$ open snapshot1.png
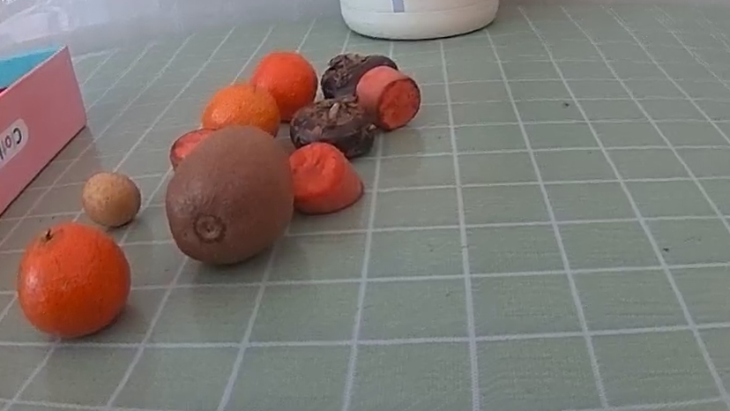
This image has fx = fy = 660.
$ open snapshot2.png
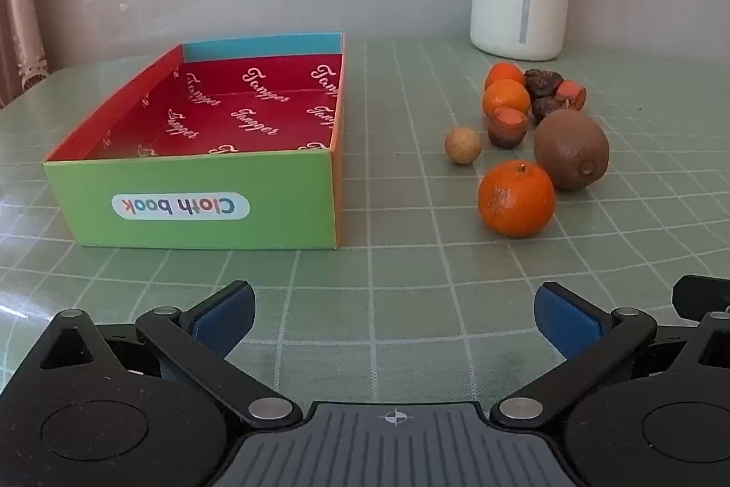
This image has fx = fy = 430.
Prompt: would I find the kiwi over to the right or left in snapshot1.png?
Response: left

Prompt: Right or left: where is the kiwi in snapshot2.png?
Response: right

